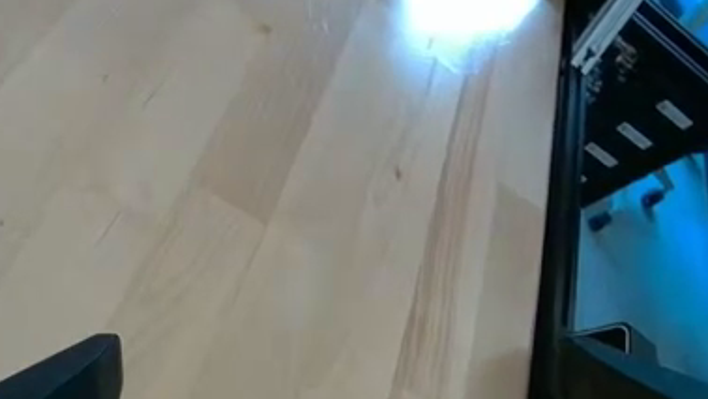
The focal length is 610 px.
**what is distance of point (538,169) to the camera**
48.1cm or so.

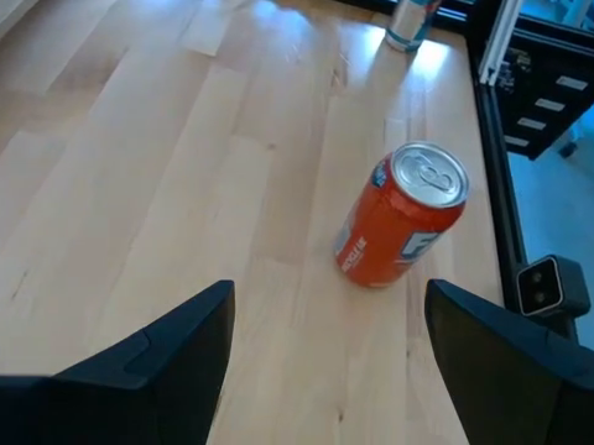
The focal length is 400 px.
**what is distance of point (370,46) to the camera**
54.2cm or so.

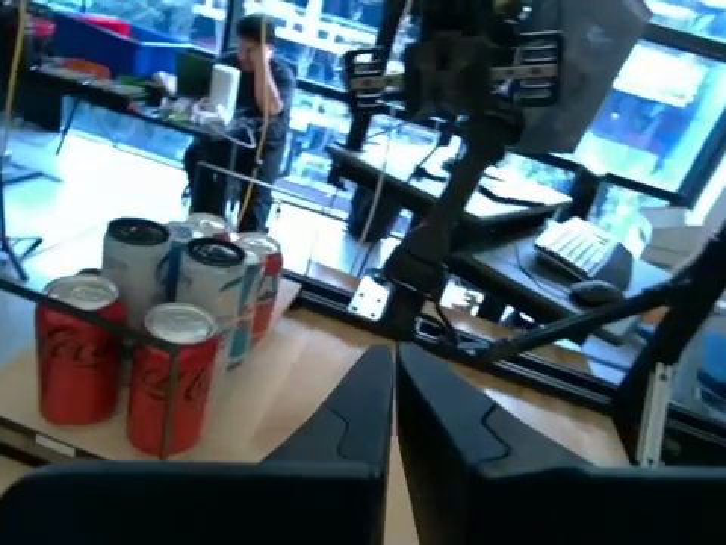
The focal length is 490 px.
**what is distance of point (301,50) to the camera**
336.6cm or so.

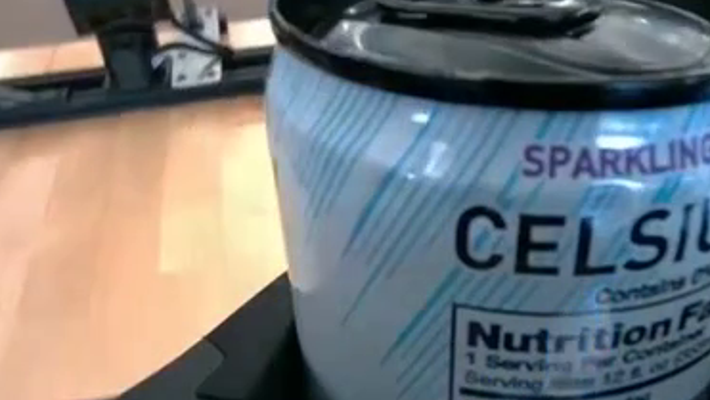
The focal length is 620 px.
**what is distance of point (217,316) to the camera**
44.5cm or so.

